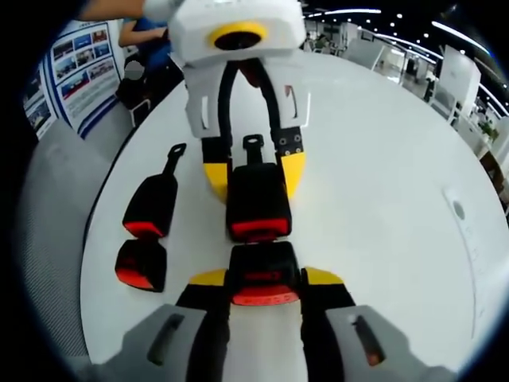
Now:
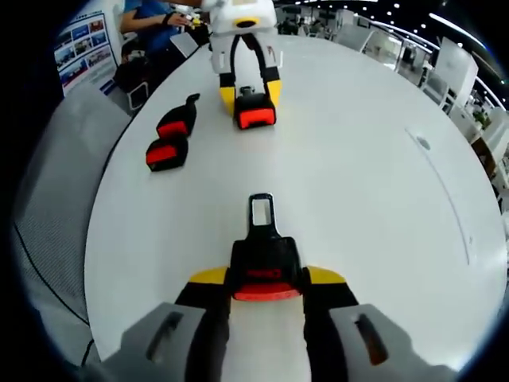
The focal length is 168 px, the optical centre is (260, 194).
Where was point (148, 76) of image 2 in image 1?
[149, 94]
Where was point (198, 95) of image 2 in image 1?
[183, 146]
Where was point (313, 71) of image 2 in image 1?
[333, 104]
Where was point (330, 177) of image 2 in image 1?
hidden
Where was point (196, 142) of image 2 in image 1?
[174, 248]
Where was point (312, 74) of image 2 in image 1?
[332, 110]
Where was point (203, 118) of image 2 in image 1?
[185, 198]
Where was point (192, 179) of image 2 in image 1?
hidden
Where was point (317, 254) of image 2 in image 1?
out of view
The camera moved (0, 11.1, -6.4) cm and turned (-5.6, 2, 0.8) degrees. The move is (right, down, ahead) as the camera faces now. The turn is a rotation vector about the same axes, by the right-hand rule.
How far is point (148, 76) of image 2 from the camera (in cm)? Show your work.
Same point in image 1: (149, 94)
Lens distortion: too large to triangulate
Depth ~ 103.3 cm
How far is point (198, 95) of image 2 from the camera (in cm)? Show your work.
Same point in image 1: (183, 146)
Lens distortion: too large to triangulate
Depth ~ 28.9 cm
